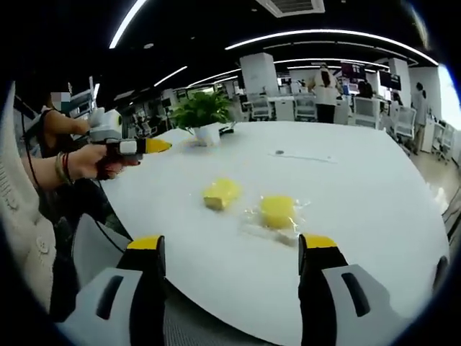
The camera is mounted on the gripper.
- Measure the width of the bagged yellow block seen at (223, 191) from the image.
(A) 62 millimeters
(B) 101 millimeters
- B
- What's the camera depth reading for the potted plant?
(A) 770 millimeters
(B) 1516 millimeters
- A
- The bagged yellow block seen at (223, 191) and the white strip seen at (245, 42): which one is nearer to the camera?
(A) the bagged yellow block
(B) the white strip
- A
